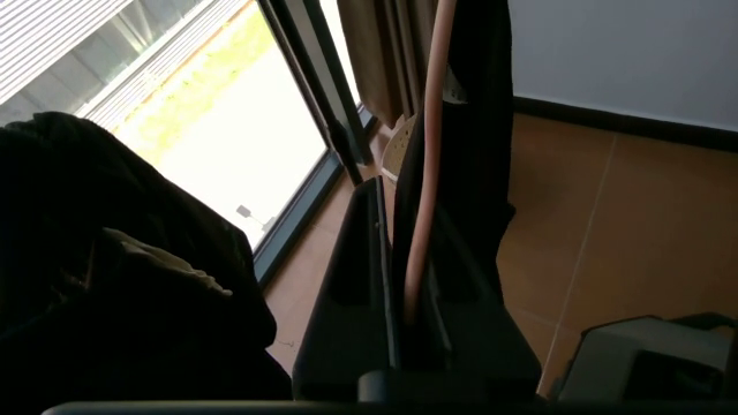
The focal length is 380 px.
Could you check which is nearer to the camera, the spot at pixel (539, 156) or the spot at pixel (610, 240)?
the spot at pixel (610, 240)
The spot at pixel (531, 69): more than 0.7 m from the lens or not?
yes
How much distance separates the camera from the spot at pixel (654, 309)?
about 1.08 m
please estimate depth for the spot at pixel (684, 227)
about 1.18 m
Relative to the camera, is the spot at pixel (599, 156) nearer than the spot at pixel (700, 66)?
no
The spot at pixel (599, 156) from the spot at pixel (531, 69), distance?
about 0.41 m
